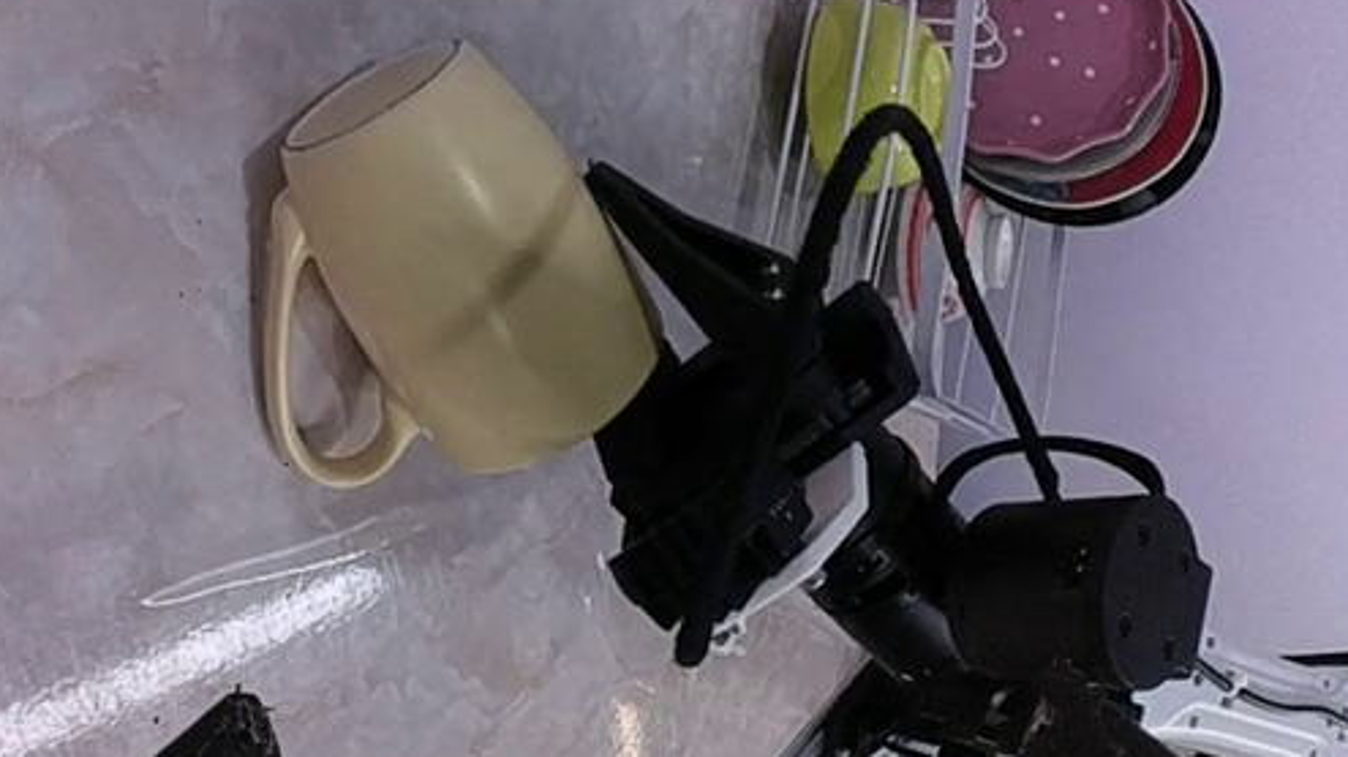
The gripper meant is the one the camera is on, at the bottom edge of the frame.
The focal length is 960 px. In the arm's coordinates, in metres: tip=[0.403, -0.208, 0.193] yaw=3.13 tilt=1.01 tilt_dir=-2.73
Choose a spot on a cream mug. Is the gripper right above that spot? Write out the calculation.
Cream mug: pixel (453, 232)
Going straight down, the gripper lands at: (22, 450)
Offset right in the picture ≈ 0.094 m
Offset up in the picture ≈ 0.047 m
Picture right, in the arm's axes = (cos(yaw), sin(yaw)) = (cos(3.13), sin(3.13)) = (-1.000, 0.012)
Picture up, in the arm's axes = (-sin(yaw), cos(yaw)) = (-0.012, -1.000)
Move = offset right × picture right + offset up × picture up = 0.094 × (-1.000, 0.012) + 0.047 × (-0.012, -1.000) = (-0.095, -0.046) m
New position = tip + move = (0.403, -0.208) + (-0.095, -0.046) = (0.308, -0.254) m
Length of the move = √((-0.095)² + (-0.046)²) = 0.106 m
Lined up (within 0.02 m)? 0.106 ≥ 0.02, so no
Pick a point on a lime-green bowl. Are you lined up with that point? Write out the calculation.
Lime-green bowl: pixel (894, 36)
Going straight down, the gripper lands at: (22, 450)
Offset right in the picture ≈ 0.389 m
Offset up in the picture ≈ 0.130 m
Picture right, in the arm's axes = (cos(yaw), sin(yaw)) = (cos(3.13), sin(3.13)) = (-1.000, 0.012)
Picture up, in the arm's axes = (-sin(yaw), cos(yaw)) = (-0.012, -1.000)
Move = offset right × picture right + offset up × picture up = 0.389 × (-1.000, 0.012) + 0.130 × (-0.012, -1.000) = (-0.391, -0.125) m
New position = tip + move = (0.403, -0.208) + (-0.391, -0.125) = (0.012, -0.333) m
Length of the move = √((-0.391)² + (-0.125)²) = 0.410 m
Lined up (within 0.02 m)? 0.410 ≥ 0.02, so no
